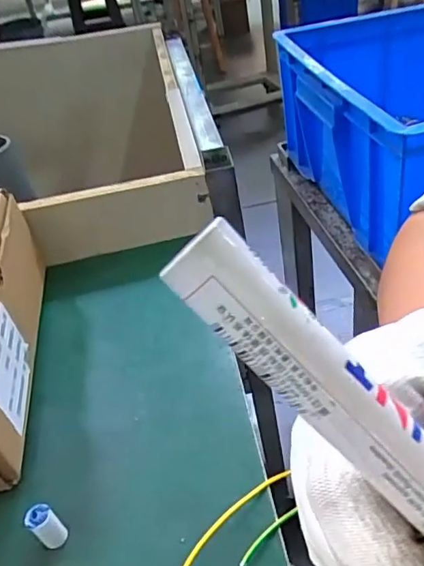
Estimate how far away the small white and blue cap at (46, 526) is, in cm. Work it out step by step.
Edge pixels: (29, 508), (64, 544)
Real size ≈ 3.0 cm
Size in the image = sqrt((64 - 29)^2 + (544 - 508)^2) = 50 px
Focal length ≈ 520 px
Depth = focal length * real size / size in the image = 520 * 3.0 / 50 = 31.2 cm
